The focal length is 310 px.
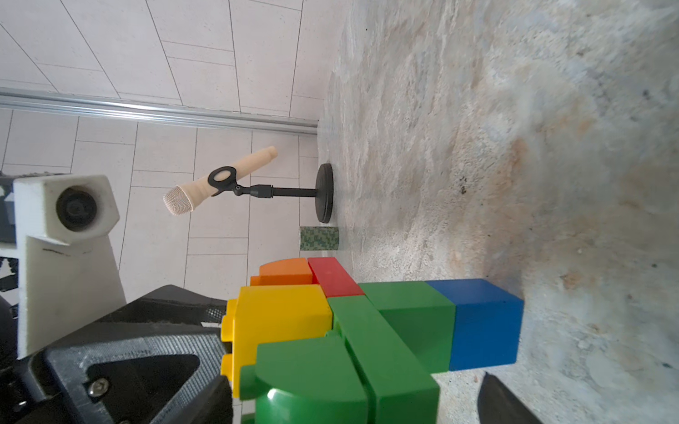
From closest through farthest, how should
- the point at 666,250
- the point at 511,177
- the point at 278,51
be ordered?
the point at 666,250
the point at 511,177
the point at 278,51

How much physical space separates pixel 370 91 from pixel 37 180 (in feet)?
1.087

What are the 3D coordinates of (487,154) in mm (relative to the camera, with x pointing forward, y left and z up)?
(179, -89, 32)

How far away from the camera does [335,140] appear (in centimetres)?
59.6

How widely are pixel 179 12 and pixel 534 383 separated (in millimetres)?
691

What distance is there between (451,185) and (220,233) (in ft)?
2.184

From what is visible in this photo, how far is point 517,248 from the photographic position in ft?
0.510

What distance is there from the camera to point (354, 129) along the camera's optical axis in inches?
18.45

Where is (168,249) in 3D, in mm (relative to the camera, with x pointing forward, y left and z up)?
(731, 399, -82)

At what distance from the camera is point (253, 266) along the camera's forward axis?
0.754m

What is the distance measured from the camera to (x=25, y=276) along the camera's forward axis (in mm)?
149

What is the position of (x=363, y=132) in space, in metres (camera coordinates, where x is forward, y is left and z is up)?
(0.422, -0.033, 0.101)

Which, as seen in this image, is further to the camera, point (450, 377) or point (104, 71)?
point (104, 71)

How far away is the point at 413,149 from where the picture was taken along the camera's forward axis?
0.273 m

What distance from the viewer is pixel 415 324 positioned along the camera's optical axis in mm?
142

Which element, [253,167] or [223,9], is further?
[253,167]

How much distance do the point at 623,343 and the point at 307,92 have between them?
0.746 metres

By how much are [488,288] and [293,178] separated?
713 mm

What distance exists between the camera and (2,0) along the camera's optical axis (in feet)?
1.728

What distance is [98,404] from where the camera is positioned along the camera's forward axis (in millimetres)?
142

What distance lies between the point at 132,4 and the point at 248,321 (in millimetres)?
642

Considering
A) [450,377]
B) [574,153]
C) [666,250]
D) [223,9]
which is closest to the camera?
[666,250]

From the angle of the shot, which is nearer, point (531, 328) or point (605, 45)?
point (605, 45)
